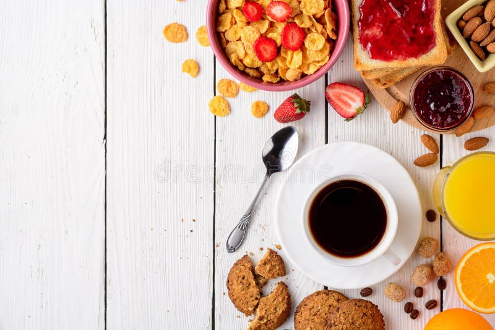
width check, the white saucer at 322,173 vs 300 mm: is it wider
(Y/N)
N
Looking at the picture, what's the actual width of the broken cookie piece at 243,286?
3.2 cm
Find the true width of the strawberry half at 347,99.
3.3 cm
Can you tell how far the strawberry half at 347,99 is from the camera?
67.9 cm
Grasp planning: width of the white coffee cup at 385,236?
8.9 cm
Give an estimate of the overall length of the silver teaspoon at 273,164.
14.7 cm
